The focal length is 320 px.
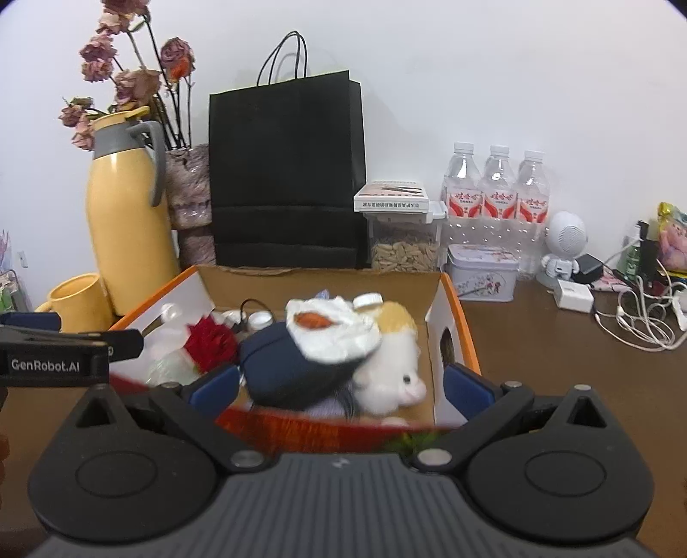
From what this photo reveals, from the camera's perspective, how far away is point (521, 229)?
1.544 ft

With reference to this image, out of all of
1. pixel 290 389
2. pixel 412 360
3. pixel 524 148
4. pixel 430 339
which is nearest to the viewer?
pixel 290 389

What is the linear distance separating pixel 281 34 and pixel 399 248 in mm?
451

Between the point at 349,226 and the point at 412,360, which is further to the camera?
the point at 349,226

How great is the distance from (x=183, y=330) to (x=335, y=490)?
298 millimetres

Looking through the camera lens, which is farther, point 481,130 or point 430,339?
point 481,130

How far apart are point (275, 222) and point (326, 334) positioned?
29.8 cm

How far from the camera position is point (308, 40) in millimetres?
441

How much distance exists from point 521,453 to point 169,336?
312 mm

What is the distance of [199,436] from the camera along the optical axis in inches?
2.36

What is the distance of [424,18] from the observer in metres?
0.390

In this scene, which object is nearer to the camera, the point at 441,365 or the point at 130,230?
the point at 441,365

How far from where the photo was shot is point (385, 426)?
16.8 centimetres

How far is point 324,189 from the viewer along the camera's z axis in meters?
0.448

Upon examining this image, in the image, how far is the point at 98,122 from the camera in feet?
1.055

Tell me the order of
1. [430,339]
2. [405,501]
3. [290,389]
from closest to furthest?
[405,501]
[290,389]
[430,339]

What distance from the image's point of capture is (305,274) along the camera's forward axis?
1.273 feet

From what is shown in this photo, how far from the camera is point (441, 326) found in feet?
1.054

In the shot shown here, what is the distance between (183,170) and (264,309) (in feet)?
0.957

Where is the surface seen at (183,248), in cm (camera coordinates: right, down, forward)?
(-30.1, -7.7, 55.0)

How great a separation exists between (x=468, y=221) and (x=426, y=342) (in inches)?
9.43

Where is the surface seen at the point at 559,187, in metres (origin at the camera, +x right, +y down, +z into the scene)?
(0.380, -0.178, 0.450)

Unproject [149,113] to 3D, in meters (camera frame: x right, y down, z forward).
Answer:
(-0.311, -0.282, 0.387)
